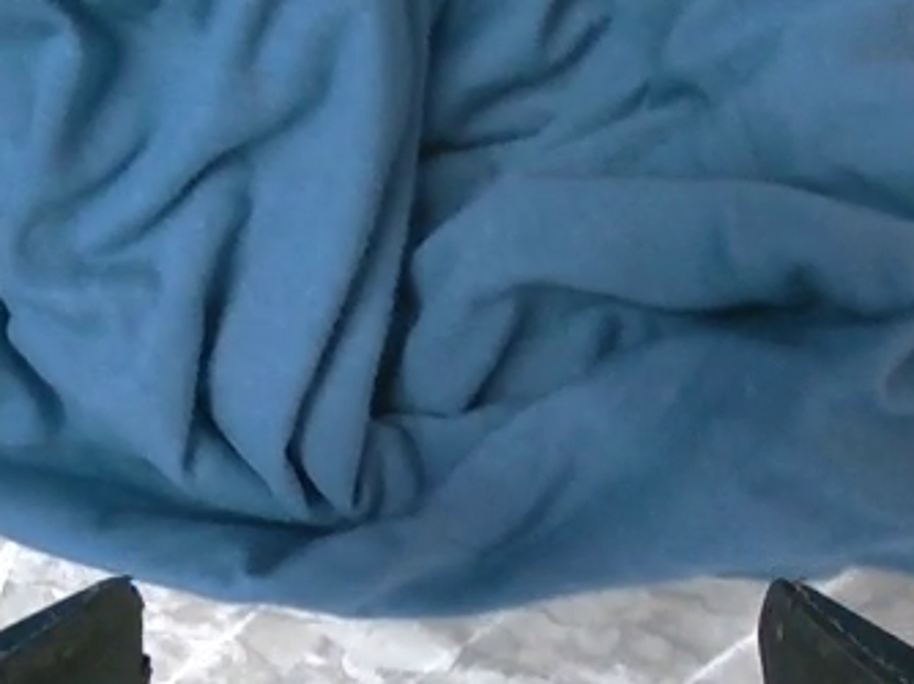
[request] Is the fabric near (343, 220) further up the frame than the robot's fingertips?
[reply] yes
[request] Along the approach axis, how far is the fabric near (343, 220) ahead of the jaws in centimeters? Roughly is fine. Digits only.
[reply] 6
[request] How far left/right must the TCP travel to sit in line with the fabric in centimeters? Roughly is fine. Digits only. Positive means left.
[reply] 2
